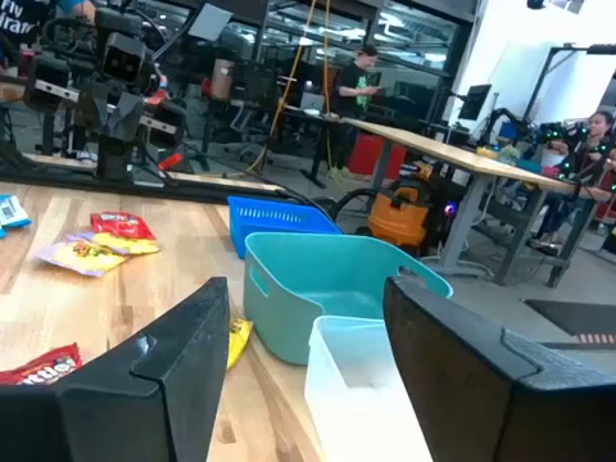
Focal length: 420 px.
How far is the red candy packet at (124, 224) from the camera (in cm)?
53.2
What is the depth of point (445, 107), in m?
4.619
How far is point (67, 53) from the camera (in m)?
0.527
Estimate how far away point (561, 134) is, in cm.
309.2
